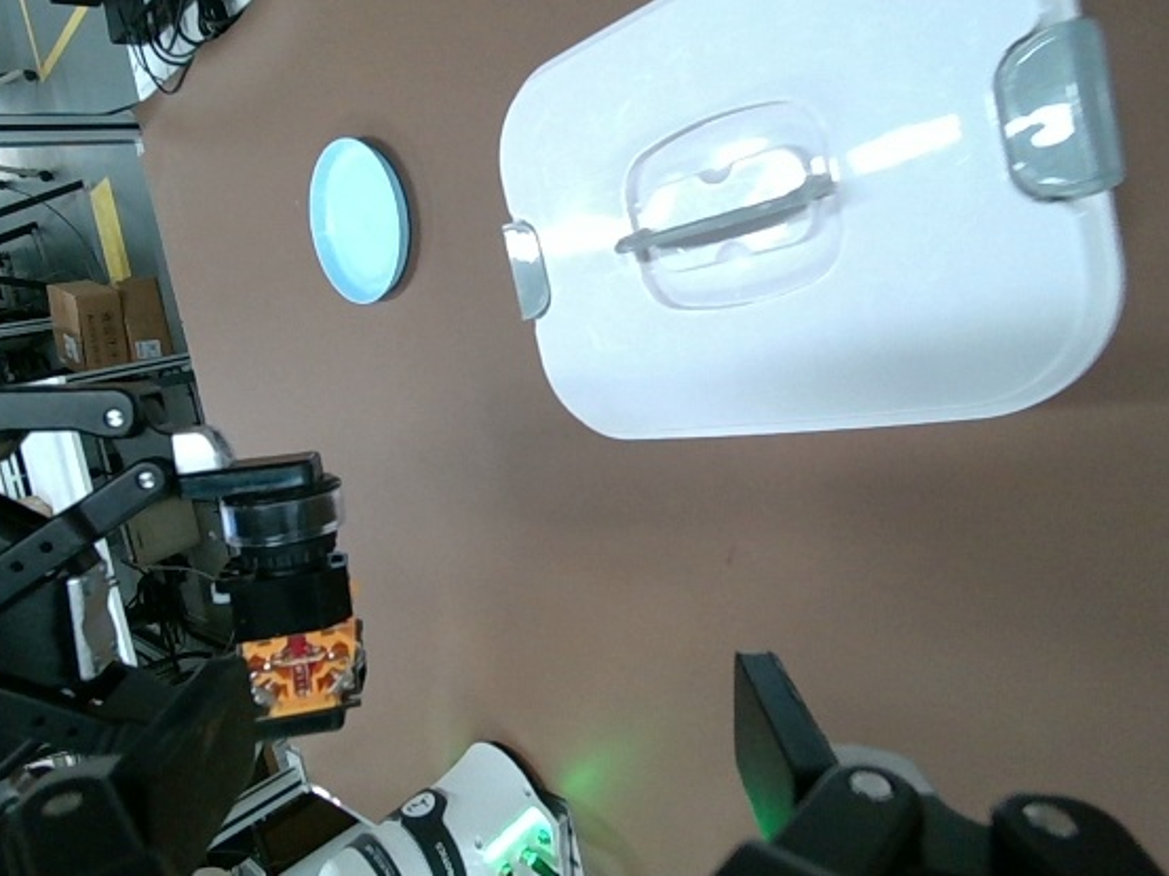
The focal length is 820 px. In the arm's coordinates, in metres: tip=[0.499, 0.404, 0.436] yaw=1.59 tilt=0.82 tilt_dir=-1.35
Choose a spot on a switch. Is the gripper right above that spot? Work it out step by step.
Switch: at (294, 659)
Going straight down, the gripper lands at: (987, 385)
Gap right in the picture ~ -0.092 m
Gap up in the picture ~ -0.042 m
Picture right, in the arm's axes = (cos(yaw), sin(yaw)) = (cos(1.59), sin(1.59)) = (-0.019, 1.000)
Picture up, in the arm's axes = (-sin(yaw), cos(yaw)) = (-1.000, -0.019)
Move = gap right * picture right + gap up * picture up = -0.092 * (-0.019, 1.000) + (-0.042) * (-1.000, -0.019) = (0.044, -0.091) m
Target = tip + move = (0.499, 0.404) + (0.044, -0.091) = (0.543, 0.313) m
Length of the move = sqrt(0.044**2 + (-0.091)**2) = 0.101 m
Lined up (within 0.02 m)? 0.101 >= 0.02, so no
